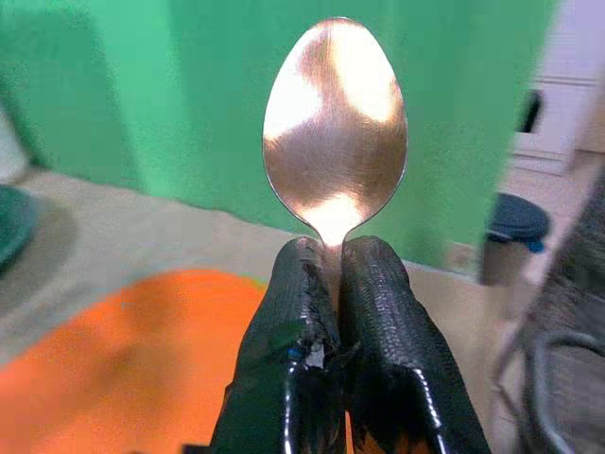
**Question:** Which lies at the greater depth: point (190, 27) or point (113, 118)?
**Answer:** point (113, 118)

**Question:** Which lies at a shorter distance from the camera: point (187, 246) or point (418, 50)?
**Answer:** point (418, 50)

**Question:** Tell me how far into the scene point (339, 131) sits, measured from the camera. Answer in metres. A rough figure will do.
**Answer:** approx. 0.10 meters

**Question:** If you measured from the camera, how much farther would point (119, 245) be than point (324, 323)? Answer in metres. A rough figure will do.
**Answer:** approx. 0.29 meters

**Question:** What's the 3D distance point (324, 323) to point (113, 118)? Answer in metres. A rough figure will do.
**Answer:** approx. 0.39 meters

